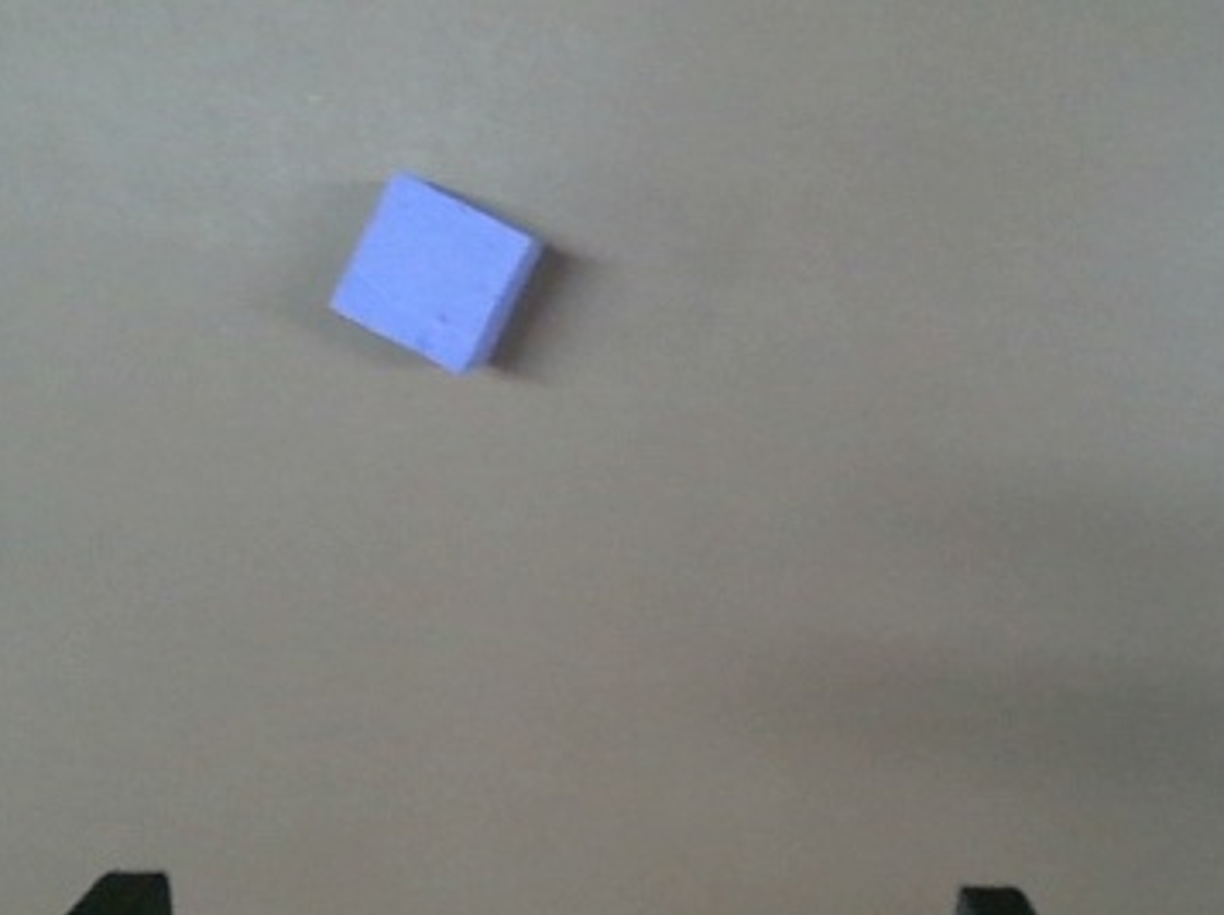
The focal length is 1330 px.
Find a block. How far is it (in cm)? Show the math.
Position in the image: (437, 275)
Edges: (360, 236), (507, 310)
Span in pixels = √((507 - 360)² + (310 - 236)²) = 165 px
Actual span ≈ 6.4 cm
Depth = focal length × actual span / span in pixels = 1330 × 6.4 / 165 = 51.6 cm
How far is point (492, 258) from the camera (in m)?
0.518
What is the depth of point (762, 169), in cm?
56.8
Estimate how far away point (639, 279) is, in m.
0.576
